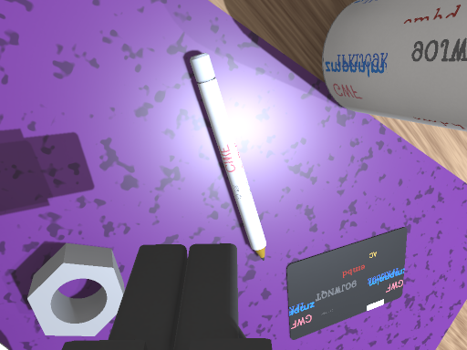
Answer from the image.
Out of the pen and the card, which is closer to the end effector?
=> the pen
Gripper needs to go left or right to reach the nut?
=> left
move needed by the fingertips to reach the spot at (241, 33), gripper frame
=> 0.6 inches right, 1.8 inches up, 3.8 inches forward
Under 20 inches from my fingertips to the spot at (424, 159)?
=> yes
